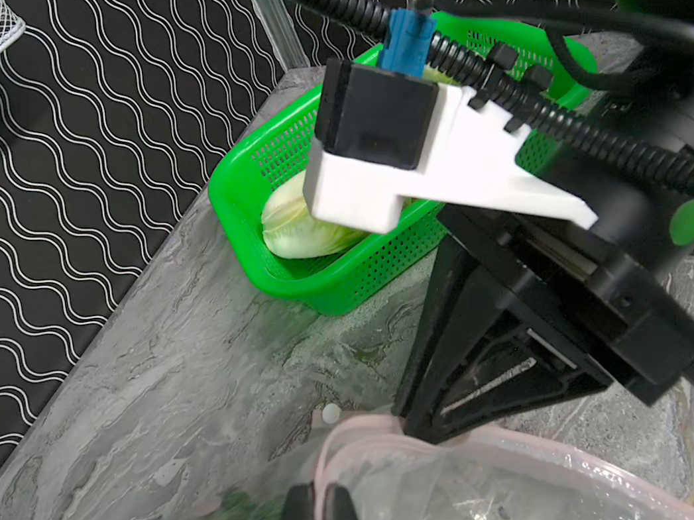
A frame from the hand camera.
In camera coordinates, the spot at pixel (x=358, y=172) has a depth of 13 cm.
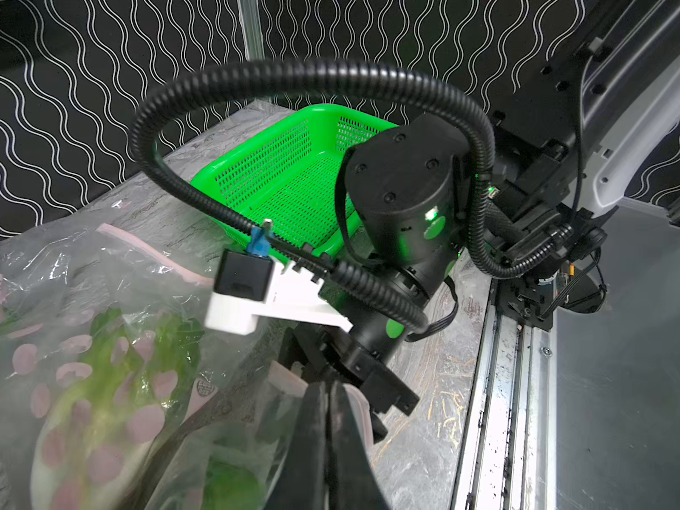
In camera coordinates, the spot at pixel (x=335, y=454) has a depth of 7 cm.
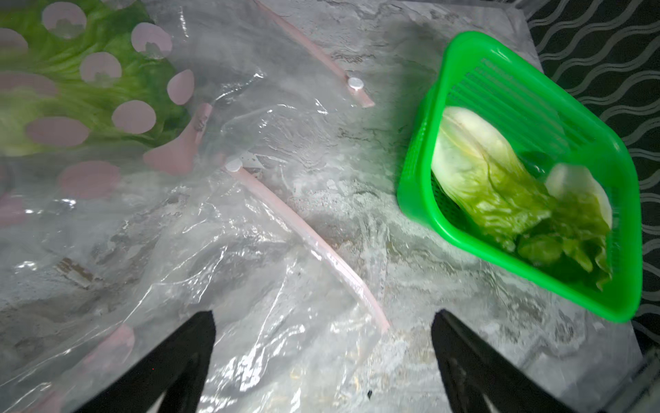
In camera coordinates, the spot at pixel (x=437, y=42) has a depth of 42 cm.
